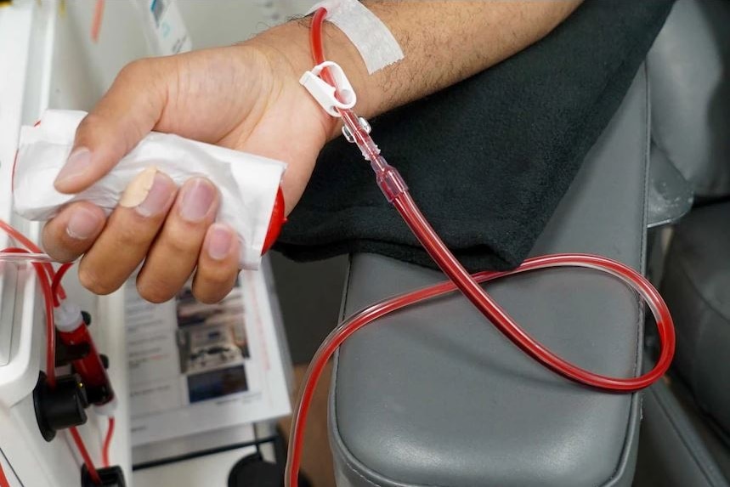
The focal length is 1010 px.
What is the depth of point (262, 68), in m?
0.545
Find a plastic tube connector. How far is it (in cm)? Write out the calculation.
Position in the image: (89, 360)
Endpoints: (62, 302), (105, 403)
Size in pixels = sqrt((105 - 62)^2 + (403 - 302)^2) = 110 px
Real size ≈ 5.9 cm
Depth = focal length * real size / size in pixels = 1010 * 5.9 / 110 = 54.2 cm
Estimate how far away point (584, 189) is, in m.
0.564
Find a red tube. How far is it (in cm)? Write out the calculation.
Position in the image: (468, 291)
Endpoints: (349, 131), (672, 355)
Size in pixels = sqrt((672 - 349)^2 + (355 - 131)^2) = 393 px
Real size ≈ 19.6 cm
Depth = focal length * real size / size in pixels = 1010 * 19.6 / 393 = 50.4 cm
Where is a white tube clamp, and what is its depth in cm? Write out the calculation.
Position in the image: (330, 90)
Endpoints: (307, 71), (351, 107)
Size in pixels = sqrt((351 - 307)^2 + (107 - 71)^2) = 57 px
Real size ≈ 3.0 cm
Depth = focal length * real size / size in pixels = 1010 * 3.0 / 57 = 53.2 cm
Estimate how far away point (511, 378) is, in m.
0.493
